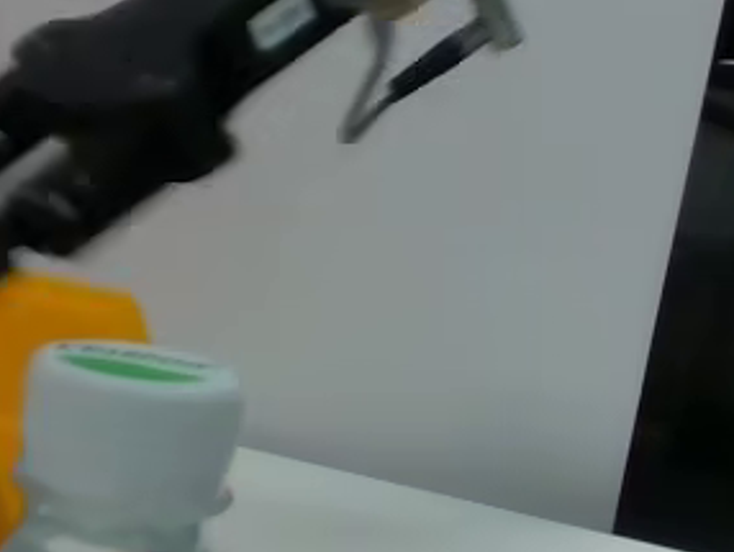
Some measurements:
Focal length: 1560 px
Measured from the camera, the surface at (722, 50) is 228 cm away.
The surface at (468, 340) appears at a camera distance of 87 cm.
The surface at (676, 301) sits 223 cm from the camera.
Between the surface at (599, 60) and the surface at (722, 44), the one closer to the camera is the surface at (599, 60).
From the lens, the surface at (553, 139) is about 85 cm away.
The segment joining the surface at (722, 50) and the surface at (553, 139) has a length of 150 cm.
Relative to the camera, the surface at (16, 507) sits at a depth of 48 cm.
